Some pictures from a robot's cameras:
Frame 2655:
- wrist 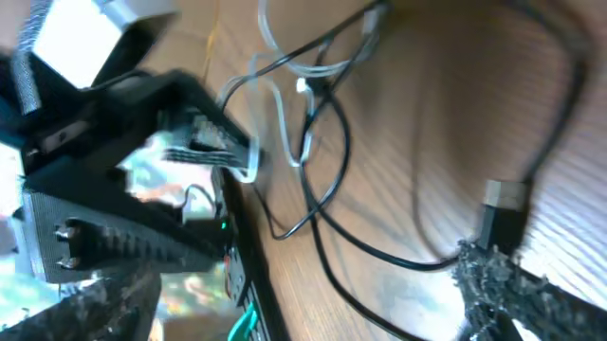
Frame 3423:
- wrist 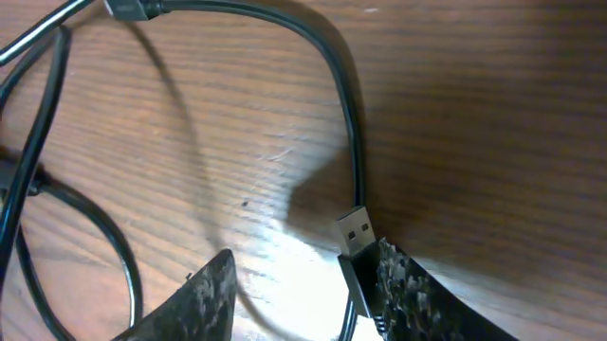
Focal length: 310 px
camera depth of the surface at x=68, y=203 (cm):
16.0
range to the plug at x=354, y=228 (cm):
10.2
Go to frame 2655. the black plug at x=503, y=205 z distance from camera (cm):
13.3
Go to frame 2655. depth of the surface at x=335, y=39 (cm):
28.1
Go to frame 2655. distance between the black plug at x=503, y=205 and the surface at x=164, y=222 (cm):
14.9
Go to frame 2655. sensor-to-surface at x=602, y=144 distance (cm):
11.4
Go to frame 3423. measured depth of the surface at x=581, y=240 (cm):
8.5
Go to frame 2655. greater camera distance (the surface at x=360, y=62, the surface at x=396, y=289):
surface at x=360, y=62
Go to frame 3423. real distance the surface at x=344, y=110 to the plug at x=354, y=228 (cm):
3.9
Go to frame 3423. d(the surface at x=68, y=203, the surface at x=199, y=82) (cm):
10.4
